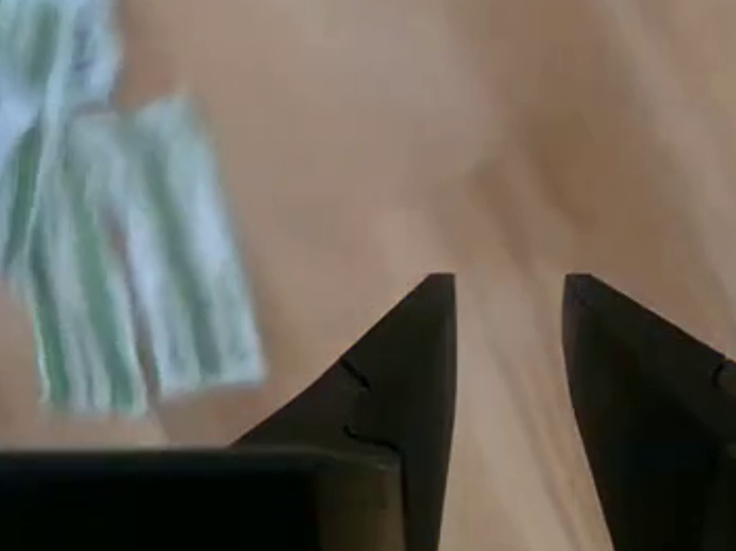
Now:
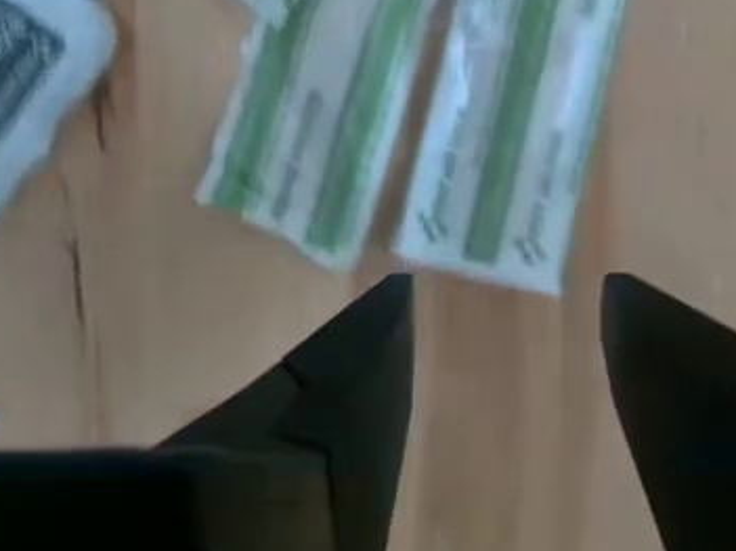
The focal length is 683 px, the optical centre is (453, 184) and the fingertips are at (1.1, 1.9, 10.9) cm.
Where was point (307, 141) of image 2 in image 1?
[83, 342]
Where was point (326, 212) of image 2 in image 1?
[117, 380]
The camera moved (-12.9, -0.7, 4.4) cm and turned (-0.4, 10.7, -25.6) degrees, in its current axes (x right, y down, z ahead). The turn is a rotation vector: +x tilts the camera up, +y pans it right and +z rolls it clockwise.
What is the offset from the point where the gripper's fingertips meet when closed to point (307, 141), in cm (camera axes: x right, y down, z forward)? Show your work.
Same point in image 1: (83, 342)
Lens distortion: small
With the camera's turn undone = (83, 342) rotated by (0.4, -10.7, 25.6) degrees = (-137, 128)
Disparity in x = -137 - 307 = -444 px
Pixels from centre = -137 - 453 = -590 px
Depth = (focal length × move right - pixels from centre × move ahead) / disparity = (683 × (-12.9) - (-590) × 4.4) / (-444) = (-8810.7 - (-2596)) / (-444) = -6214.7 / (-444) = 14.0 cm
Right of the camera = (x - centre x) × depth / focal length = (307 - 453) × 14.0 / 683 = -3.0 cm
Down from the camera = (y - centre y) × depth / focal length = (141 - 184) × 14.0 / 683 = -0.9 cm
From the fingertips = (right, down, depth) - fingertips = (-3.0, -0.9, 14.0) - (1.1, 1.9, 10.9) = (-4.1, -2.8, 3.1) cm
Between the fingers? no
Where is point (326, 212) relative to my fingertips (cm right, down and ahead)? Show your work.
Same point in image 1: (117, 380)
Lens distortion: small
With the camera's turn undone = (117, 380) rotated by (0.4, -10.7, 25.6) degrees = (-116, 184)
Disparity in x = -116 - 326 = -442 px
Pixels from centre = -116 - 453 = -569 px
Depth = (focal length × move right - pixels from centre × move ahead) / disparity = (683 × (-12.9) - (-569) × 4.4) / (-442) = (-8810.7 - (-2503.6)) / (-442) = -6307.1 / (-442) = 14.3 cm
Right of the camera = (x - centre x) × depth / focal length = (326 - 453) × 14.3 / 683 = -2.7 cm
Down from the camera = (y - centre y) × depth / focal length = (212 - 184) × 14.3 / 683 = 0.6 cm
From the fingertips = (right, down, depth) - fingertips = (-2.7, 0.6, 14.3) - (1.1, 1.9, 10.9) = (-3.8, -1.3, 3.4) cm
Between the fingers? no
